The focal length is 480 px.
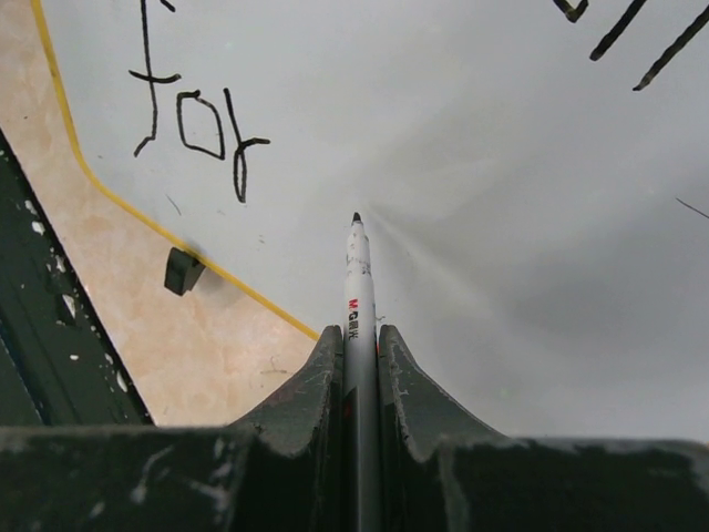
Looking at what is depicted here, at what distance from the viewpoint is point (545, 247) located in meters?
0.159

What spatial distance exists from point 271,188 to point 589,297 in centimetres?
13.9

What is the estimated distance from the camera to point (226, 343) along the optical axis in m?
0.315

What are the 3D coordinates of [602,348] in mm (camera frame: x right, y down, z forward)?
(91, 30, 170)

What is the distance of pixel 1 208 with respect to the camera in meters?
0.354

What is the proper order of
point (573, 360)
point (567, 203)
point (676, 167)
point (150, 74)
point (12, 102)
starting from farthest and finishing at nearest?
point (12, 102)
point (150, 74)
point (573, 360)
point (567, 203)
point (676, 167)

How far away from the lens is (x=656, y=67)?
11.2 cm

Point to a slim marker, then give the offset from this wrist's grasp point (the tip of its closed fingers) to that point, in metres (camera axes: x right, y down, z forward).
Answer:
(357,277), offset (-0.003, -0.018, 0.006)

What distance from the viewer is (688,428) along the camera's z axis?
0.556 feet

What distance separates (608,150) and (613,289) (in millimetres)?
49

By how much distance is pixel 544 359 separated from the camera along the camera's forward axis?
18.9 cm

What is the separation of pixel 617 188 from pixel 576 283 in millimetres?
38

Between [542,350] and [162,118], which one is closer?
[542,350]

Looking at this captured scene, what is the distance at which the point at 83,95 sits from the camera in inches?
10.00

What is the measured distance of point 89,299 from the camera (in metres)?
0.340

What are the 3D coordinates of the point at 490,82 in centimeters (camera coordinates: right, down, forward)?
(3.9, -5.3, 13.7)

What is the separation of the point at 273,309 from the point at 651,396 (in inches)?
7.56

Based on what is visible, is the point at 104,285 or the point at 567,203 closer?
the point at 567,203
